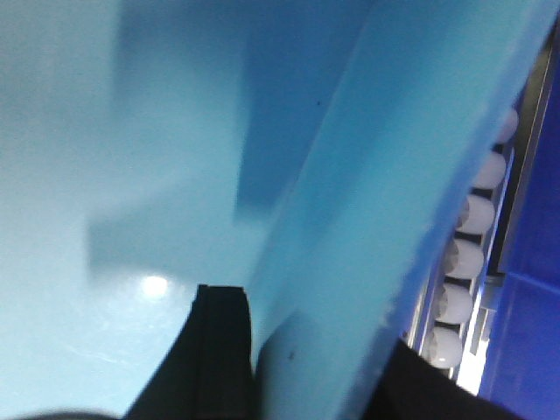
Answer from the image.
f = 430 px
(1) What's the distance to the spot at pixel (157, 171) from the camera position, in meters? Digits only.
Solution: 0.14
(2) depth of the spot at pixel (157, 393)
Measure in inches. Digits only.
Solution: 3
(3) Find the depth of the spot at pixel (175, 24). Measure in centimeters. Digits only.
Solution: 13
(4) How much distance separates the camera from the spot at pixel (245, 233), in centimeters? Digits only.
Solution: 15
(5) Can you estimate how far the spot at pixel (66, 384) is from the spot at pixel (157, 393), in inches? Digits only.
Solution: 4
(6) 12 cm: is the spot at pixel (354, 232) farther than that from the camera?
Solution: no
